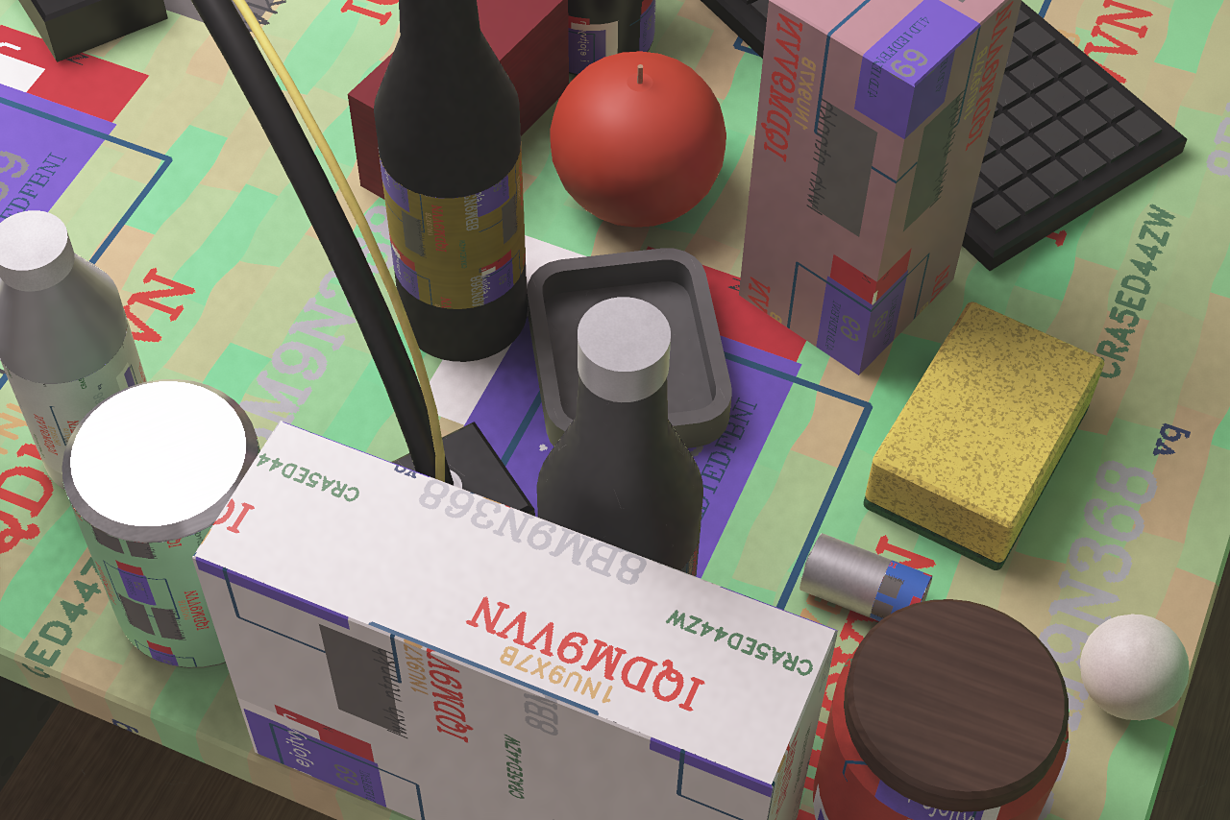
Question: Are the camera and the box at (496, 654) separated by more than 110 cm? True or false?
Answer: False.

Question: What's the distance from my viewpoint to the ball at (1134, 666)?
Answer: 78.1 cm.

Question: Which one's nearer, the jar at (944, 720) or the battery at (861, 579)?
Answer: The jar.

